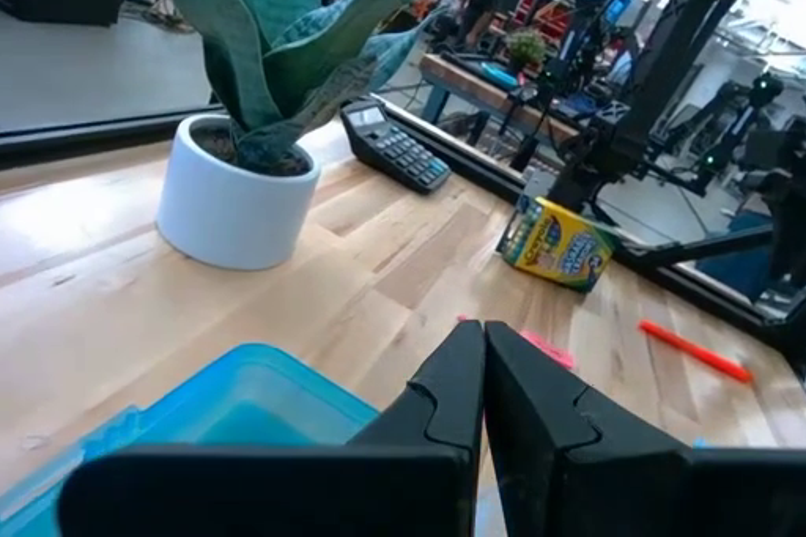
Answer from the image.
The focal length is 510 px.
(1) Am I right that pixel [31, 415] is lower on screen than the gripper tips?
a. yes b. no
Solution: a
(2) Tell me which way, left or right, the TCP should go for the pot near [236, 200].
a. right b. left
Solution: b
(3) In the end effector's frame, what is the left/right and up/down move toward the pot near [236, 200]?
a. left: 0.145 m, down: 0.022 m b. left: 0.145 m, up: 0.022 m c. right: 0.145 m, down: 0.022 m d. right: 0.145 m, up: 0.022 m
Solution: a
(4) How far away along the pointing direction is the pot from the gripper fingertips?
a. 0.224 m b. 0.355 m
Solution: a
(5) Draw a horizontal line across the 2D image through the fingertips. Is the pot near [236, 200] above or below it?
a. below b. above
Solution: b
